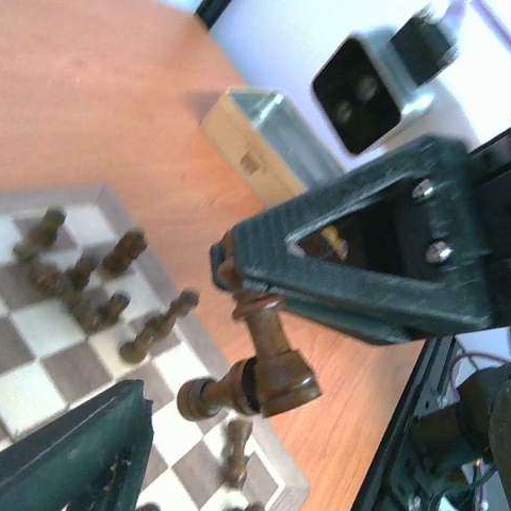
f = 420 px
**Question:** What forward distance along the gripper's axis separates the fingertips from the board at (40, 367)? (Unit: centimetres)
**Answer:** 10.4 centimetres

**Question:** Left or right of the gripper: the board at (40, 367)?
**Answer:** Left

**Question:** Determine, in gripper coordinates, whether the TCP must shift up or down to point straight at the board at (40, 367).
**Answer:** Down

